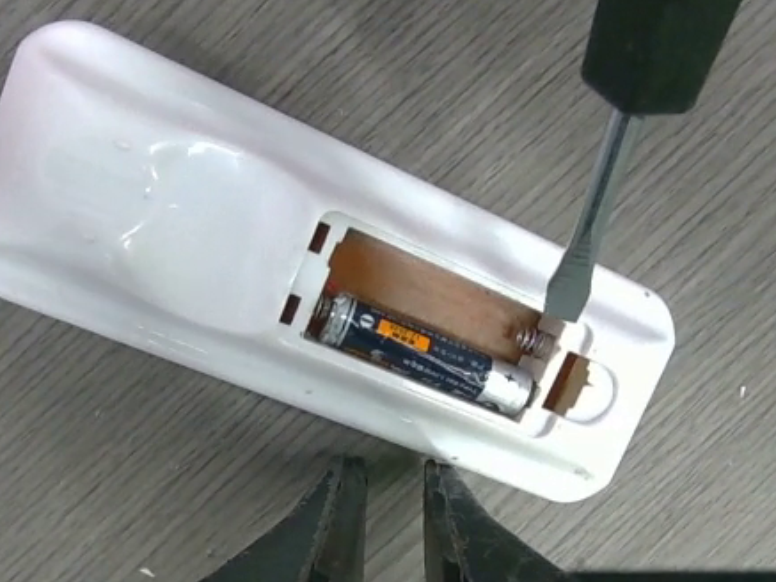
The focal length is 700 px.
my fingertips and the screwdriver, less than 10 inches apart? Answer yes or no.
Yes.
